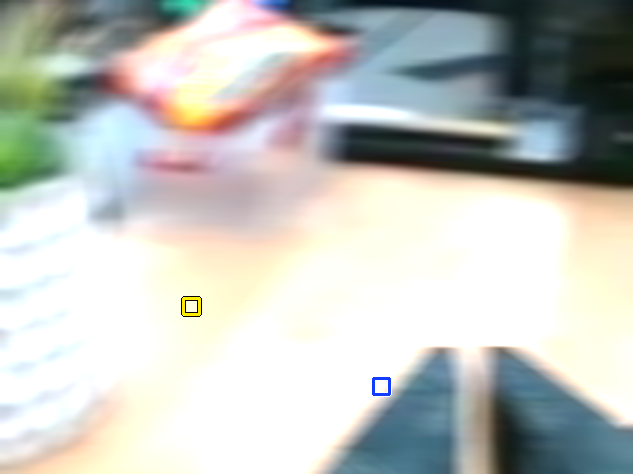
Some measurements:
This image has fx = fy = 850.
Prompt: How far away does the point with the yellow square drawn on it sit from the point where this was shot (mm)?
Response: 527 millimeters

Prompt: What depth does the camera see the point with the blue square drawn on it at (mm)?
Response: 439 millimeters

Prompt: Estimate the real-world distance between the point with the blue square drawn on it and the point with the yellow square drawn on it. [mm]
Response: 145 millimeters

